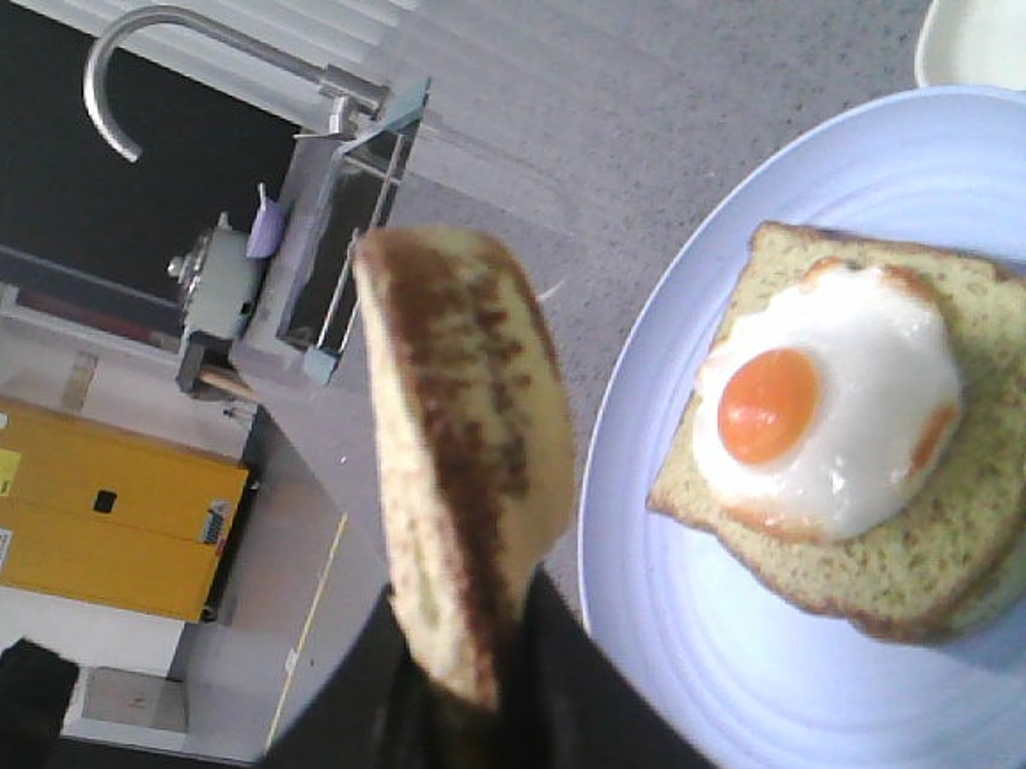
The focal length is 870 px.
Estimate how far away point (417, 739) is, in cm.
8.4
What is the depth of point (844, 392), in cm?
24.7
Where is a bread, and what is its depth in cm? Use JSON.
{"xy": [468, 394], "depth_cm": 9.1}
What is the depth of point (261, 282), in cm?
184.2
